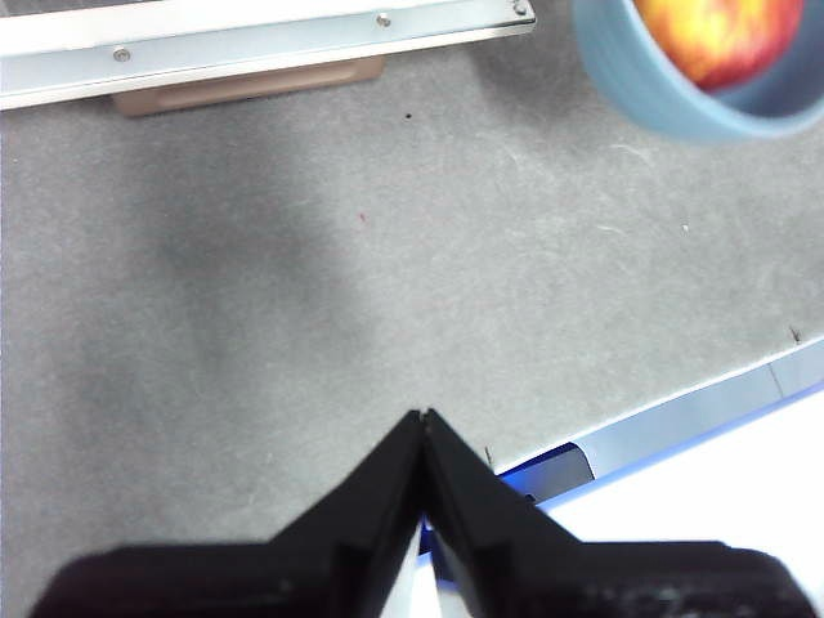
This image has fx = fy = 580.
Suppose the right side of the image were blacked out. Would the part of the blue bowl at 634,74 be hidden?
yes
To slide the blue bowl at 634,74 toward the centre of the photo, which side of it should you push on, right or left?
right
